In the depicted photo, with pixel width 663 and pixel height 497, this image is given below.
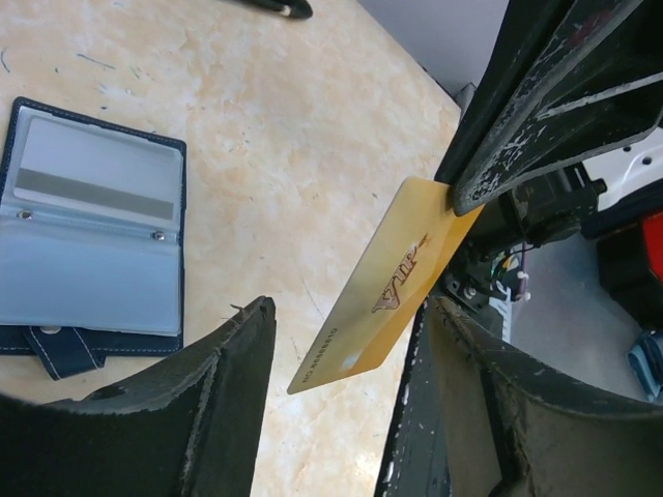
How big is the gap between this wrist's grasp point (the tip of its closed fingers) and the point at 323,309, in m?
0.215

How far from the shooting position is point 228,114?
0.381 m

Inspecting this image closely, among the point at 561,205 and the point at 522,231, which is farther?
the point at 522,231

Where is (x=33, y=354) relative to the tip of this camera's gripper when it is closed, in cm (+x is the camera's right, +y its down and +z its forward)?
(-15.9, 3.5, 8.5)

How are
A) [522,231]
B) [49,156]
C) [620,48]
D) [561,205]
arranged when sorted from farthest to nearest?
1. [522,231]
2. [561,205]
3. [49,156]
4. [620,48]

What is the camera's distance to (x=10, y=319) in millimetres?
221

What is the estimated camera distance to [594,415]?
4.8 centimetres

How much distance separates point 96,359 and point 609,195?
0.423 meters

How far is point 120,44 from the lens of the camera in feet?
1.124

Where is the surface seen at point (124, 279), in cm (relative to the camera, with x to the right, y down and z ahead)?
(-12.1, 1.8, 26.6)

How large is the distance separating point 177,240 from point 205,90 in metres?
0.146

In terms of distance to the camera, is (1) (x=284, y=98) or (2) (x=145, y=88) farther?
(1) (x=284, y=98)

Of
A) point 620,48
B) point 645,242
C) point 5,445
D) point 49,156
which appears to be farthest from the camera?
point 645,242

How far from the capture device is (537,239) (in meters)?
0.444

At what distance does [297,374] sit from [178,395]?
81 millimetres

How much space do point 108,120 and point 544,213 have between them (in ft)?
1.234

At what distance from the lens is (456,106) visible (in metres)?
0.655

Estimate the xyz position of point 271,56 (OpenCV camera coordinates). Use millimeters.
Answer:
(-59, -190, 445)

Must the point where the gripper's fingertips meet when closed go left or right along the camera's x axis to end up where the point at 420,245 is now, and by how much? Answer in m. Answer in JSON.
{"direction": "right", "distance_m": 0.023}

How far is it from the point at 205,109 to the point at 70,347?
0.704 ft

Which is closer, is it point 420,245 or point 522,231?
point 420,245

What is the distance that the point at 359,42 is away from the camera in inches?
21.92

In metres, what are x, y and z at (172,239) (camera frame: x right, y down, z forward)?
(-0.105, -0.006, 0.299)

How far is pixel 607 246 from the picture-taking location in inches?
29.12

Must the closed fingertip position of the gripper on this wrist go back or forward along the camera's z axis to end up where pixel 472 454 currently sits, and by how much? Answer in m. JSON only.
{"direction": "back", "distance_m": 0.057}

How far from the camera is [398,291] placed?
0.156 metres

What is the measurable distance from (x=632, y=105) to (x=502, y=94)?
56 millimetres
